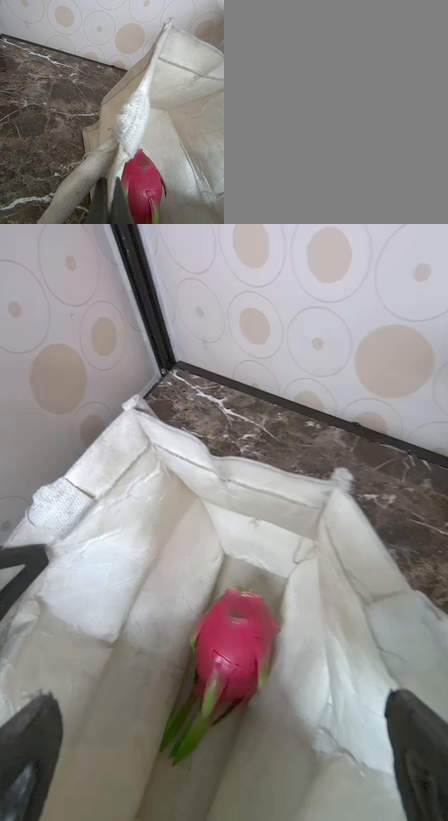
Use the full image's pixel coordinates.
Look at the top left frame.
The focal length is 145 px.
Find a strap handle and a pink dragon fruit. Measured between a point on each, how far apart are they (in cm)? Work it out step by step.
Strap handle: at (81, 183), depth: about 7.8 cm
Pink dragon fruit: at (143, 186), depth: about 24.7 cm
Gap across the image: about 11.9 cm
Depth gap = 24.7 - 7.8 = 16.9 cm
Distance = sqrt(gap across the image^2 + depth gap^2) = sqrt(11.9^2 + 16.9^2) = 20.7 cm
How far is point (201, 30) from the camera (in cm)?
49.1
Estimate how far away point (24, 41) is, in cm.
46.9
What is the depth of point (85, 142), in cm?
34.1
